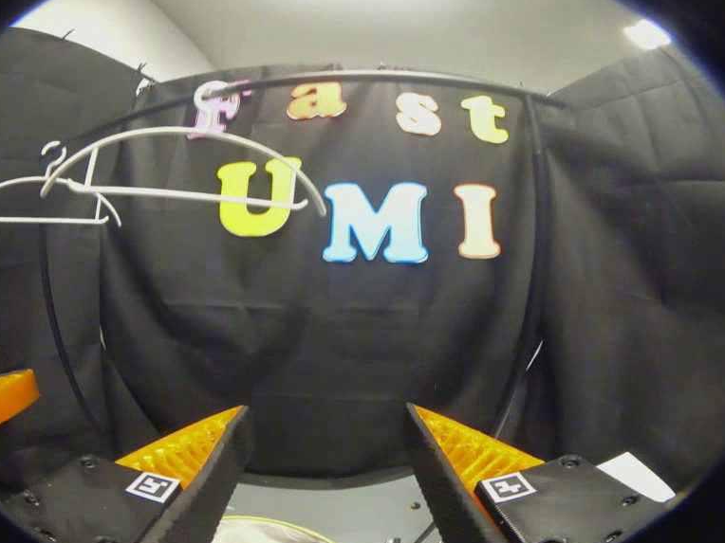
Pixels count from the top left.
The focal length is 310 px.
**please estimate depth for the surface at (536, 123)
a) 0.951 meters
b) 0.557 meters**
a)

**Which of the two, the surface at (482, 473) or the surface at (388, 333), is further from the camera?
a) the surface at (388, 333)
b) the surface at (482, 473)**
a)

**Please identify which of the surface at (471, 462) and the surface at (456, 206) is nearest the camera.
a) the surface at (456, 206)
b) the surface at (471, 462)**
b)

